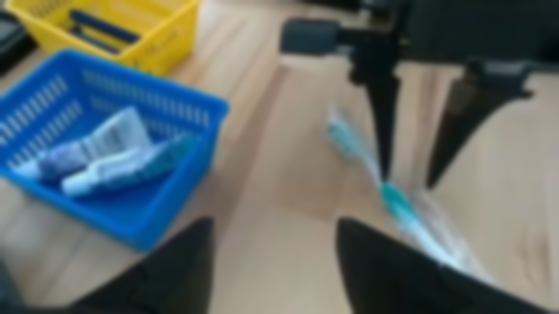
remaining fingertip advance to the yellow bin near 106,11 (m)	0.35
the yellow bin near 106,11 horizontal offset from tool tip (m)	left: 0.16
